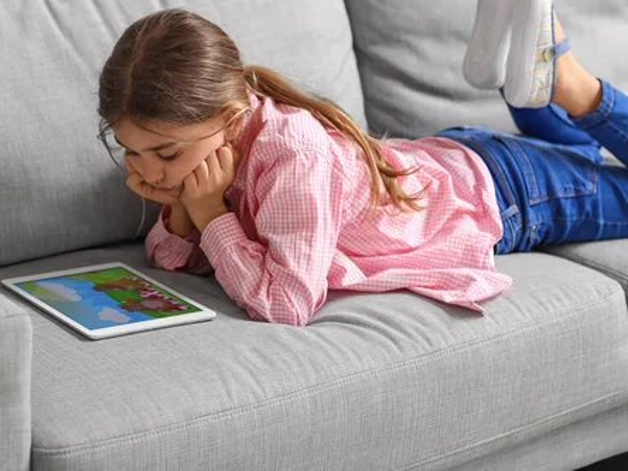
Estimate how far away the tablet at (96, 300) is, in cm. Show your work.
Endpoints: (1, 282), (215, 317)
True size ~ 26.5 cm
Apparent size = sqrt((215 - 1)**2 + (317 - 282)**2) = 217 px
Focal length ~ 2350 px
Depth = focal length * true size / apparent size = 2350 * 26.5 / 217 = 287.0 cm
